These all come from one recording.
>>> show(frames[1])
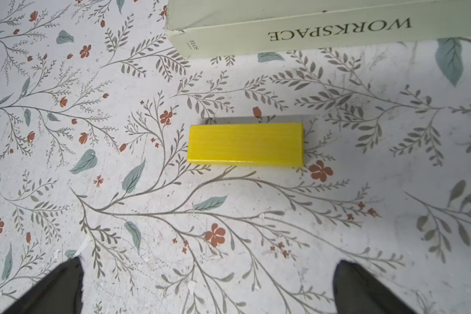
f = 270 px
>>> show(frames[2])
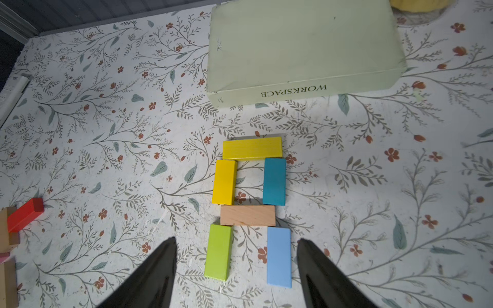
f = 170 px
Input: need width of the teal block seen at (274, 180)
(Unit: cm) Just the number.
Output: 3.0
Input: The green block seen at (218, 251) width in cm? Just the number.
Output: 3.3
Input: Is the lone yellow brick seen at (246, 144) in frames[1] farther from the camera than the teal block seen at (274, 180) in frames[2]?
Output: No.
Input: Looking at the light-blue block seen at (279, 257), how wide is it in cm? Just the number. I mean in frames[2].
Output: 2.9
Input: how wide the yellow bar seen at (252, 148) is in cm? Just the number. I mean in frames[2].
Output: 3.1
